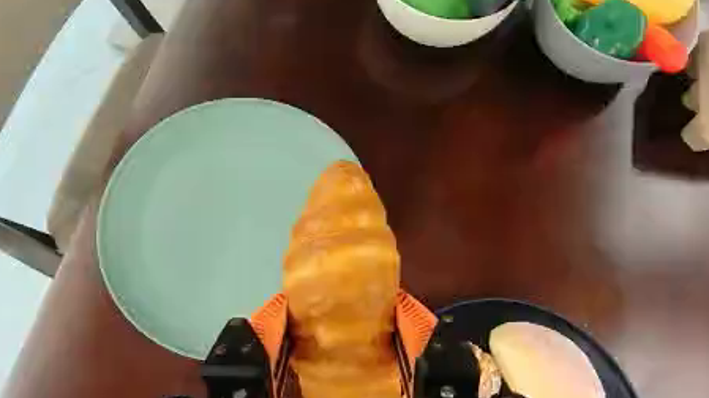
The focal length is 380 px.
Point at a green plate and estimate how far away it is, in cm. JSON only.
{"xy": [206, 198], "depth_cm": 37.3}
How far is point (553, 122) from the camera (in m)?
0.42
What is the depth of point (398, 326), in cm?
16.9
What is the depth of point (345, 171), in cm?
19.1
